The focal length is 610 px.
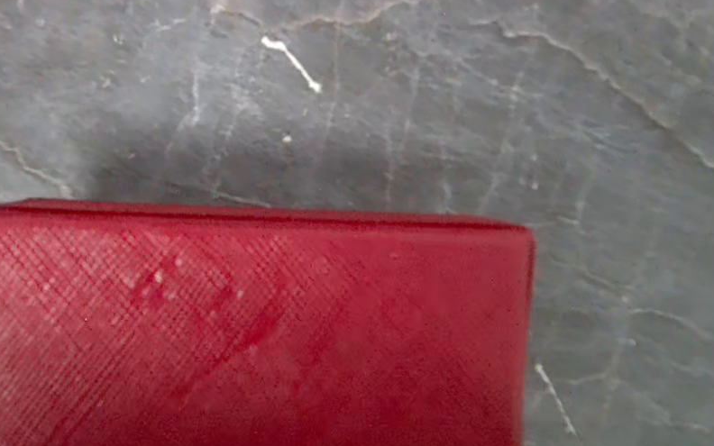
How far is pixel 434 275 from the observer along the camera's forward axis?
0.304ft

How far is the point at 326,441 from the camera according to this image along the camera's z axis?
0.297 ft

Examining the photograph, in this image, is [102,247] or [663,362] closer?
[102,247]

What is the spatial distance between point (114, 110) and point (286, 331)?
61mm

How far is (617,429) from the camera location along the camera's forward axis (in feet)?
0.460

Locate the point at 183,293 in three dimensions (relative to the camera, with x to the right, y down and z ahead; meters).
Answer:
(-0.025, 0.009, 0.084)

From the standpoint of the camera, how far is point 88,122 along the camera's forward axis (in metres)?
0.116

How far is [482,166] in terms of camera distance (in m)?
0.131

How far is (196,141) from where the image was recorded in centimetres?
12.0

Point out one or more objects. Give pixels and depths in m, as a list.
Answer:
- small red box (248,332): 0.087 m

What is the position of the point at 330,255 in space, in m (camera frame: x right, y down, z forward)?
(-0.005, 0.004, 0.089)

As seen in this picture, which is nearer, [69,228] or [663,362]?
[69,228]

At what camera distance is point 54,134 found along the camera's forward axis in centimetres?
11.5

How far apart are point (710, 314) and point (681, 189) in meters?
0.025

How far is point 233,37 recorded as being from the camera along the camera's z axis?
0.394 ft

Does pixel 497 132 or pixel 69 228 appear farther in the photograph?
pixel 497 132

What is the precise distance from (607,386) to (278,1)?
0.101 meters

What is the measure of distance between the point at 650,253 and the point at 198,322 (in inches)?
3.89
